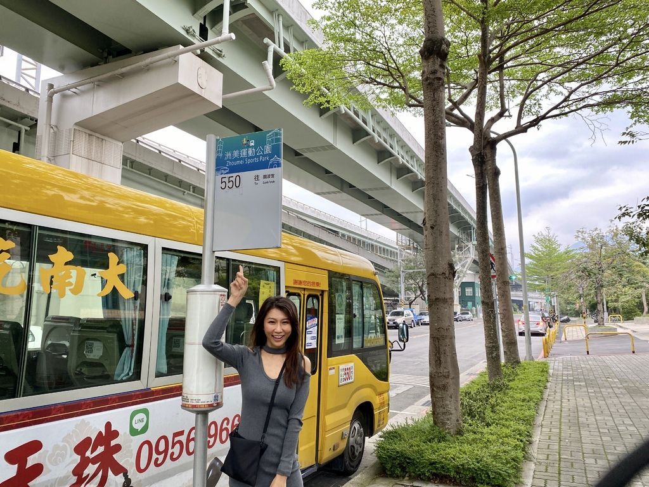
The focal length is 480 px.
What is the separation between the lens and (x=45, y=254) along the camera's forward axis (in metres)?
2.80

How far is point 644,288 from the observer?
4738cm

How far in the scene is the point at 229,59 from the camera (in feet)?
38.0

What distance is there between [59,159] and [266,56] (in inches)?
229

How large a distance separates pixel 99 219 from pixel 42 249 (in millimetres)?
413

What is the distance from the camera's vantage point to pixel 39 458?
2615 mm

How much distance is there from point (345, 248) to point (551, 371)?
26458mm

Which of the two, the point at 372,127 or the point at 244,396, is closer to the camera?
the point at 244,396

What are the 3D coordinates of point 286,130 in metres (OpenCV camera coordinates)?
(-1.20, -3.59, 15.37)

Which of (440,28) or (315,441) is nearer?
(315,441)

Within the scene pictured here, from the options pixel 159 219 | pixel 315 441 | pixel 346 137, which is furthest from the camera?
pixel 346 137

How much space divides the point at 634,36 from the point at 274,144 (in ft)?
32.6

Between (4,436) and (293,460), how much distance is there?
4.91ft

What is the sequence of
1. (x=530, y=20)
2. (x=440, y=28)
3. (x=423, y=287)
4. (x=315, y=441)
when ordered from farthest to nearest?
(x=423, y=287)
(x=530, y=20)
(x=440, y=28)
(x=315, y=441)

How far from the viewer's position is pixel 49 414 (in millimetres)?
2695

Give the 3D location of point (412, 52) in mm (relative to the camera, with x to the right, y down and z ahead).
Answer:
(1937, -4172, 10539)

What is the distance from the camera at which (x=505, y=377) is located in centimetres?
1001

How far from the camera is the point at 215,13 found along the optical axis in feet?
36.4

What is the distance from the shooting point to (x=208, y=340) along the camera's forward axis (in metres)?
2.57

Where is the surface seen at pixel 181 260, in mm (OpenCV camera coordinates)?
(-1107, 130, 3727)

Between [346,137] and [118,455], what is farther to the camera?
[346,137]

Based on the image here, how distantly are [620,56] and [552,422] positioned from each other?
7872mm

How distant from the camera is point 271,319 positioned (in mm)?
2740
